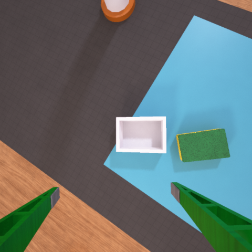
Q1. Does aligning the hand with the bin located at (141,134) involve moving right?
A1. yes

Q2. Is the sponge located at (203,145) leftward or rightward of the gripper?
A2. right

Q3. How far must I push the gripper forward so the fingertips line up with the bin located at (141,134)?
A3. 0.265 m

